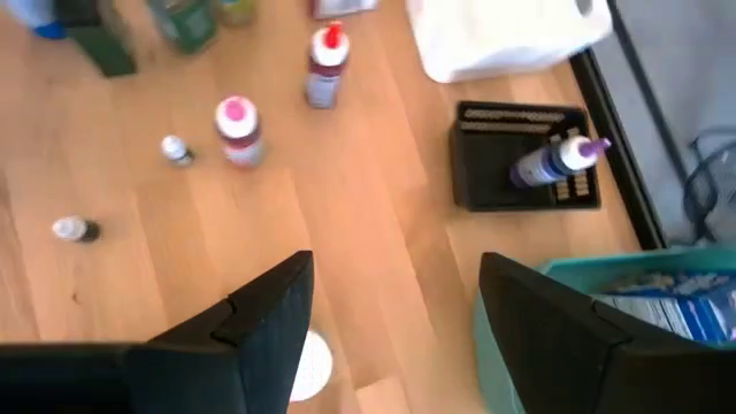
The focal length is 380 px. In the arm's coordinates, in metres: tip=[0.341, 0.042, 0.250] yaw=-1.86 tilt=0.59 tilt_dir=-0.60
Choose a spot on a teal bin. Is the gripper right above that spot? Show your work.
Teal bin: pixel (581, 274)
Going straight down, the gripper lands at: (323, 275)
Error right in the picture ≈ 0.280 m
Error up in the picture ≈ 0.002 m
Picture right, in the arm's axes = (cos(yaw), sin(yaw)) = (cos(-1.86), sin(-1.86)) = (-0.285, -0.958)
Picture up, in the arm's axes = (-sin(yaw), cos(yaw)) = (0.958, -0.285)
Move = error right × picture right + error up × picture up = 0.280 × (-0.285, -0.958) + 0.002 × (0.958, -0.285) = (-0.078, -0.269) m
Target = tip + move = (0.341, 0.042) + (-0.078, -0.269) = (0.263, -0.227) m
Distance to move = √((-0.078)² + (-0.269)²) = 0.280 m
Lined up (within 0.02 m)? 0.280 ≥ 0.02, so no
